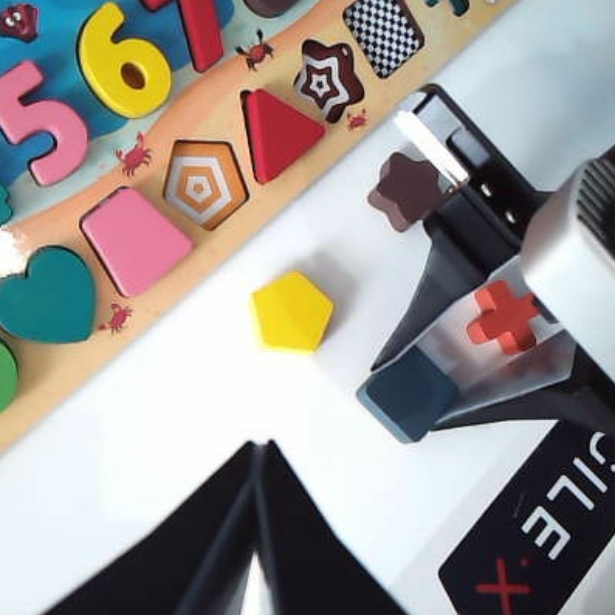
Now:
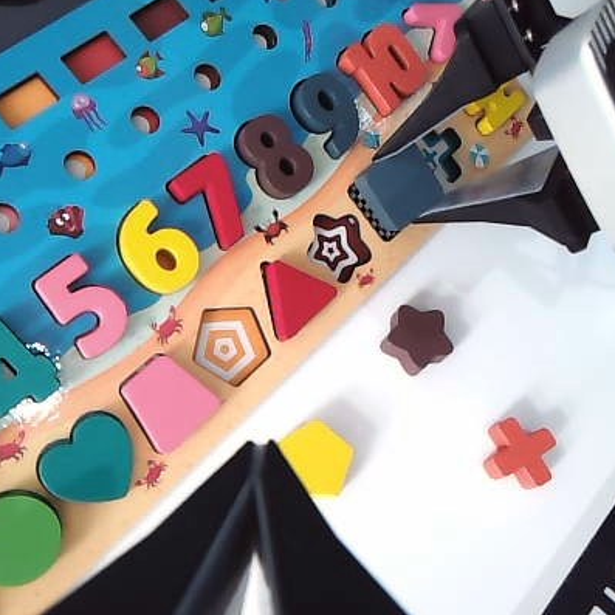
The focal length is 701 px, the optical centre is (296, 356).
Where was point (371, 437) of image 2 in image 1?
[352, 293]
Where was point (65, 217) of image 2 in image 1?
[17, 17]
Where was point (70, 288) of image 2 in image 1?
[22, 102]
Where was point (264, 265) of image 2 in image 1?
[244, 94]
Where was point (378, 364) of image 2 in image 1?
[364, 217]
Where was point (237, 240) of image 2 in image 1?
[215, 62]
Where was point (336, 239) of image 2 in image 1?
[327, 71]
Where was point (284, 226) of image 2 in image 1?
[269, 51]
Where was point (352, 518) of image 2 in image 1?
[327, 376]
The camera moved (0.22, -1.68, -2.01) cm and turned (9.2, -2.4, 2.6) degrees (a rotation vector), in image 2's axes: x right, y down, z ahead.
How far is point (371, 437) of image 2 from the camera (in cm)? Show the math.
In image 1: (352, 293)
Lens distortion: small
Corrected for the turn = (352, 293) rotated by (-9.2, 2.4, -2.6) degrees = (381, 403)
Shift in y = 403 − 437 = -34 px
Pixels from centre = 403 − 356 = 47 px
Depth = (focal length × move down − pixels from centre × move ahead) / shift = (701 × (-1.68) − 47 × (-2.01)) / (-34) = (-1177.68 − (-94.47)) / (-34) = -1083.21 / (-34) = 31.9 cm
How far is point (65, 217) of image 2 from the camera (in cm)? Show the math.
In image 1: (17, 17)
Lens distortion: small
Corrected for the turn = (17, 17) rotated by (-9.2, 2.4, -2.6) degrees = (54, 162)
Shift in y = 162 − 217 = -55 px
Pixels from centre = 162 − 356 = -194 px
Depth = (focal length × move down − pixels from centre × move ahead) / shift = (701 × (-1.68) − (-194) × (-2.01)) / (-55) = (-1177.68 − 389.94) / (-55) = -1567.62 / (-55) = 28.5 cm
